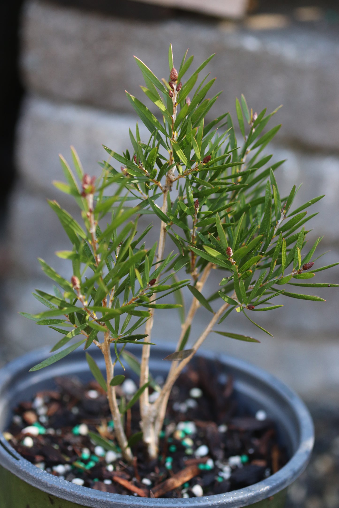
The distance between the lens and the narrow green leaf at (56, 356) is 13.9 in.
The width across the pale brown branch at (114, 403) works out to 0.2 in.
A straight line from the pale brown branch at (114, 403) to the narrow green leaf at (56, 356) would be 2.4 in long.
